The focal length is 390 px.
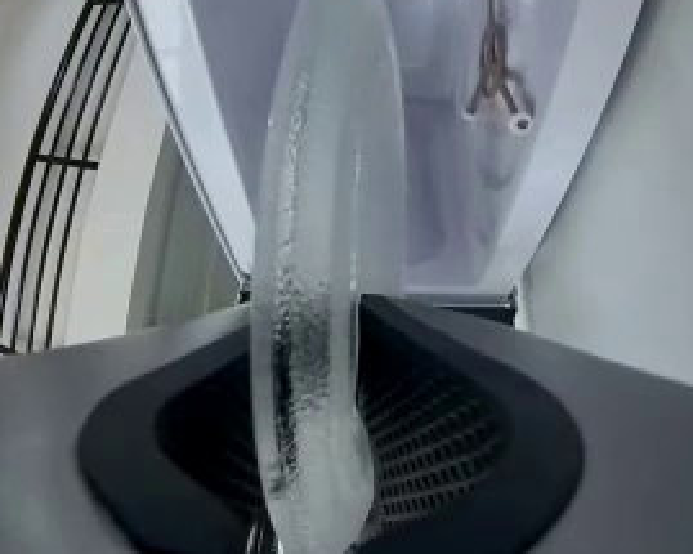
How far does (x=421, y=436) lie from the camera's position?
99mm

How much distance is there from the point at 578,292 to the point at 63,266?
3.25 m

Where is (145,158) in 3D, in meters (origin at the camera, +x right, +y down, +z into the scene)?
(-1.359, -0.709, 2.372)

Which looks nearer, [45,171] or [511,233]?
[511,233]

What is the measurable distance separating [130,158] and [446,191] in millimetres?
2622

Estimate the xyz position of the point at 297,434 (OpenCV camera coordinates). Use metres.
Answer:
(-0.011, 0.038, 0.099)

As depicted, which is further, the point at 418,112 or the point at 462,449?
the point at 418,112

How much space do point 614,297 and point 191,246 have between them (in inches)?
136.05

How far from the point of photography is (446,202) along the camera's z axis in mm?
374

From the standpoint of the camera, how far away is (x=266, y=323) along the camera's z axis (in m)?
0.09

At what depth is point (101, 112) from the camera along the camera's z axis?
2.56 metres

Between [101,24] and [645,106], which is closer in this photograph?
[645,106]

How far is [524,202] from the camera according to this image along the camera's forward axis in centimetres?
24.2

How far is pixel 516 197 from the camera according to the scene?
240 millimetres

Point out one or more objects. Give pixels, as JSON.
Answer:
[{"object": "clear glass plate", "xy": [320, 243]}]

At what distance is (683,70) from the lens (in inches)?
4.91

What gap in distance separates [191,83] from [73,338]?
114.62 inches

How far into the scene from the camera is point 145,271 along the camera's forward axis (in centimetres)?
258.4
